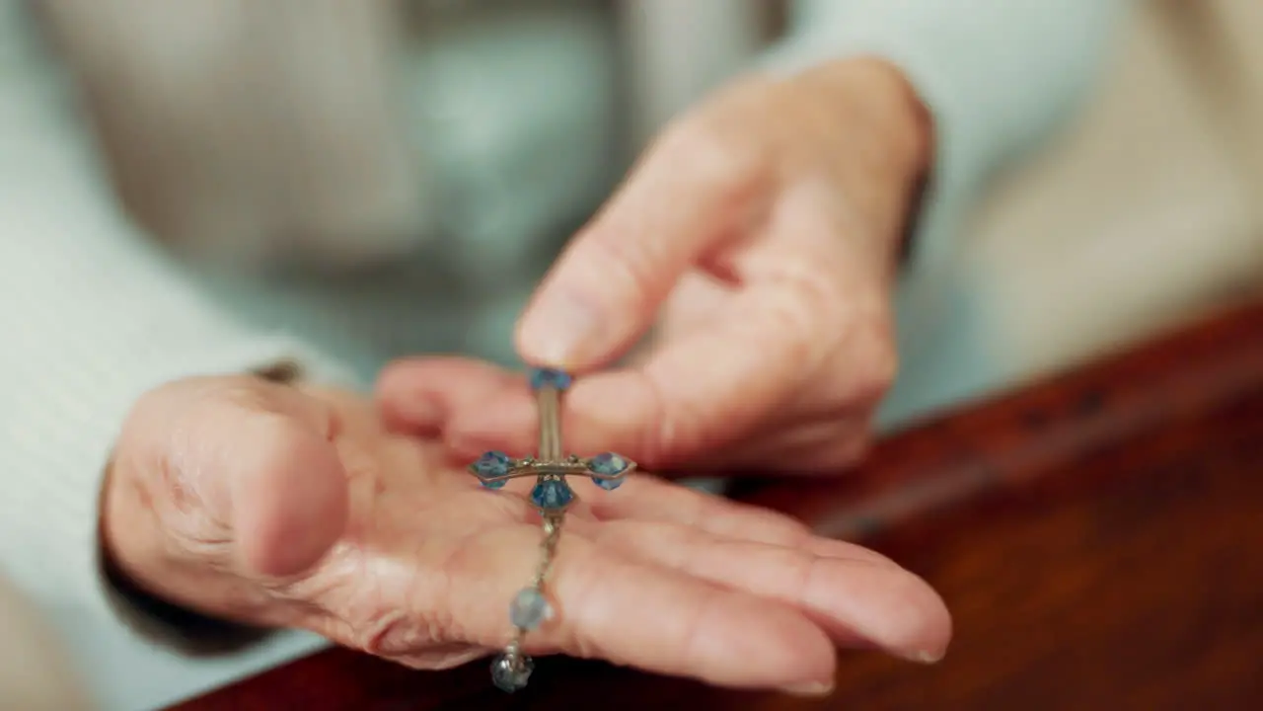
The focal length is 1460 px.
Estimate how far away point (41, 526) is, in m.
0.325
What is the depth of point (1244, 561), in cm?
37.8
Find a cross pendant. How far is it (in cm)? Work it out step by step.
Location: (551, 454)
Endpoints: (529, 376), (573, 500)
Size in pixels = √((573 − 529)² + (500 − 376)²) = 132 px
Real size ≈ 2.6 cm
Depth = focal length × real size / size in pixels = 1460 × 2.6 / 132 = 28.8 cm
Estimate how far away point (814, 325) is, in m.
0.335
